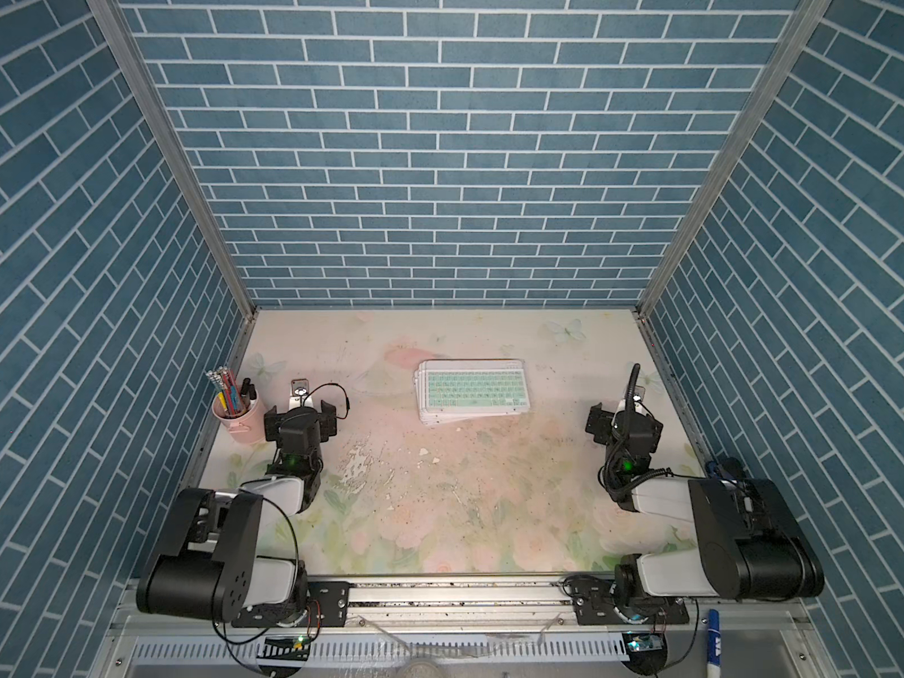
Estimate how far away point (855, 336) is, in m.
0.652
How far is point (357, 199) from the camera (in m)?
1.000
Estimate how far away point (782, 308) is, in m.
0.789
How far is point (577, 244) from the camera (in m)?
1.100
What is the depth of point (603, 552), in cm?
81.6
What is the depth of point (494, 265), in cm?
115.4
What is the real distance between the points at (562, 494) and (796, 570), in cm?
47.4
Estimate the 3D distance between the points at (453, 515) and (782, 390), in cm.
67.5
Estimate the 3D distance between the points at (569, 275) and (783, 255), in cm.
48.8
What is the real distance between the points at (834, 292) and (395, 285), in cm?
93.6
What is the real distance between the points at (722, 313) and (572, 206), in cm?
42.2
